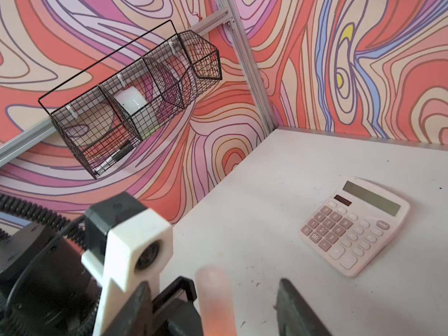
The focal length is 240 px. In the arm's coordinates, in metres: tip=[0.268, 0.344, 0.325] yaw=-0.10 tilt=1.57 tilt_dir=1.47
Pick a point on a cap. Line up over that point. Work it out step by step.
Cap: pixel (215, 310)
Going straight down, the gripper lands at: (221, 313)
Gap right in the image ≈ -0.002 m
Gap up in the image ≈ 0.002 m
Image right, in the arm's axes = (cos(yaw), sin(yaw)) = (cos(-0.10), sin(-0.10)) = (0.995, -0.100)
Image up, in the arm's axes = (-sin(yaw), cos(yaw)) = (0.100, 0.995)
Move = gap right * image right + gap up * image up = -0.002 * (0.995, -0.100) + 0.002 * (0.100, 0.995) = (-0.002, 0.002) m
Goal = tip + move = (0.268, 0.344) + (-0.002, 0.002) = (0.266, 0.346) m
Length of the move = sqrt((-0.002)^2 + 0.002^2) = 0.003 m
Lined up already (within 0.02 m)? 0.003 < 0.02, so yes
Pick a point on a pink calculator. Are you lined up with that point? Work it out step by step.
Pink calculator: pixel (355, 226)
Going straight down, the gripper lands at: (221, 313)
Gap right in the image ≈ 0.140 m
Gap up in the image ≈ 0.242 m
Image right, in the arm's axes = (cos(yaw), sin(yaw)) = (cos(-0.10), sin(-0.10)) = (0.995, -0.100)
Image up, in the arm's axes = (-sin(yaw), cos(yaw)) = (0.100, 0.995)
Move = gap right * image right + gap up * image up = 0.140 * (0.995, -0.100) + 0.242 * (0.100, 0.995) = (0.164, 0.227) m
Goal = tip + move = (0.268, 0.344) + (0.164, 0.227) = (0.432, 0.571) m
Length of the move = sqrt(0.164^2 + 0.227^2) = 0.280 m
Lined up (within 0.02 m)? 0.280 >= 0.02, so no
